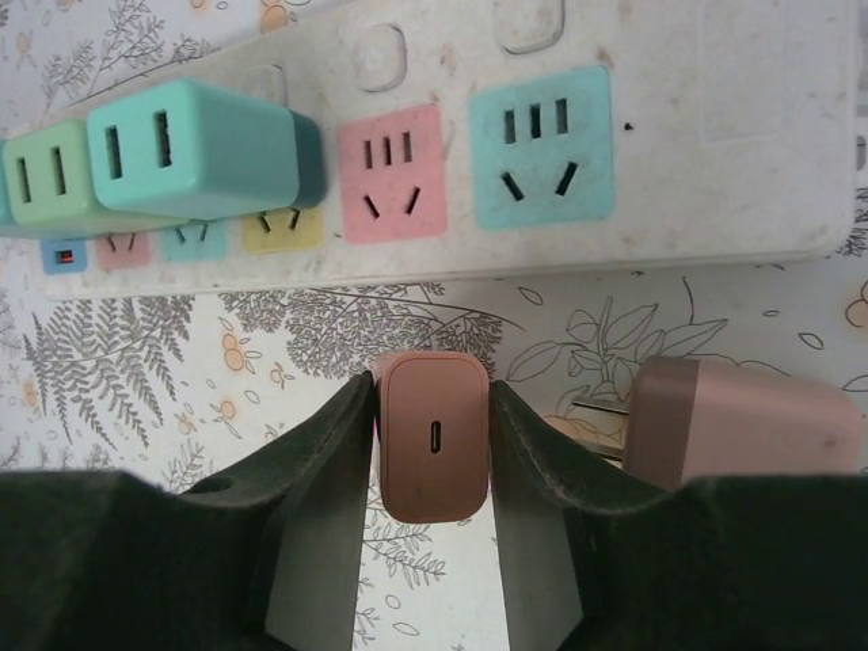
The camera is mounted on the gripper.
Would denying that the pink plug at (431, 448) is to the left of the power strip at (678, 176) be a mistake?
yes
Project the centers of the power strip at (678, 176) and the pink plug at (431, 448) onto the image's horizontal axis. Which end of the resulting interval, right or left, comes from the power strip at (678, 176)?
right
